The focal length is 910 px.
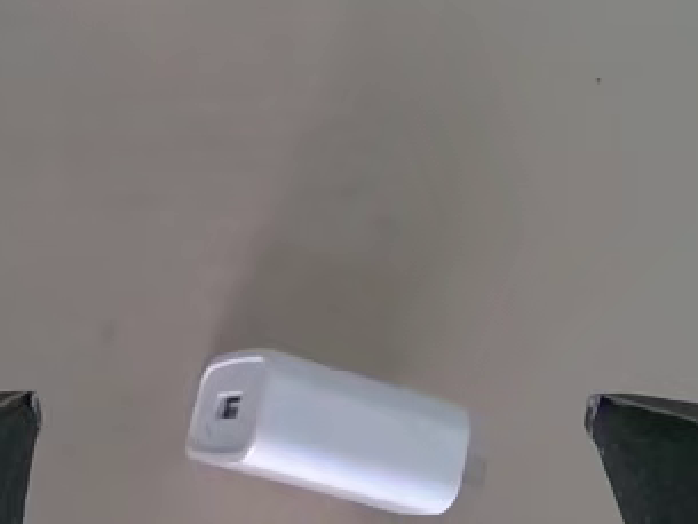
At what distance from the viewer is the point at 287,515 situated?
0.668 ft

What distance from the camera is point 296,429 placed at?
0.177 metres

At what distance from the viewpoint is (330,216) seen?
0.232 m

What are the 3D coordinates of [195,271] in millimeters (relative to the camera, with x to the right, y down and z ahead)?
(-36, 2, 208)

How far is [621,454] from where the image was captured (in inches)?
3.93

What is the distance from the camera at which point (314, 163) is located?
23.3 cm

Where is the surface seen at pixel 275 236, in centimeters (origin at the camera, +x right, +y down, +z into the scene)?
(-1.8, -0.6, 22.2)

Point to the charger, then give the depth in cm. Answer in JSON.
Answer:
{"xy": [330, 433], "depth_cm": 18.2}

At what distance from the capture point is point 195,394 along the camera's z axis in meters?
0.200

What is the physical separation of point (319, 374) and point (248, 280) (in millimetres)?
41

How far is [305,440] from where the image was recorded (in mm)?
178

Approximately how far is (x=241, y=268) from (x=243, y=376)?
38mm

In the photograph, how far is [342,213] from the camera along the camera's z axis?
23.4cm
